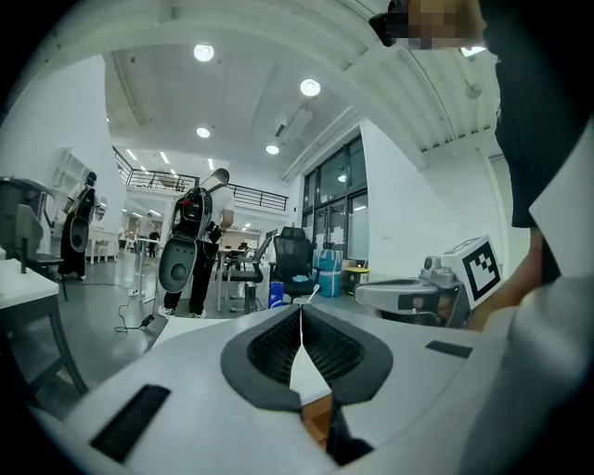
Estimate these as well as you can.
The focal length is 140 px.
I want to know how far the point at <336, 228> is from the camera.
a. 24.7 feet
b. 44.2 feet
c. 13.8 feet
c.
Which is farther out, the point at <408, 154> or the point at <357, 148>?
a. the point at <357, 148>
b. the point at <408, 154>
a.
The point at <209, 118> vs the point at <201, 320>, which is nearer the lens?
a. the point at <201, 320>
b. the point at <209, 118>
a.
Need depth of the point at <286, 213> from the camera.
a. 21.6 feet
b. 33.7 feet
a.
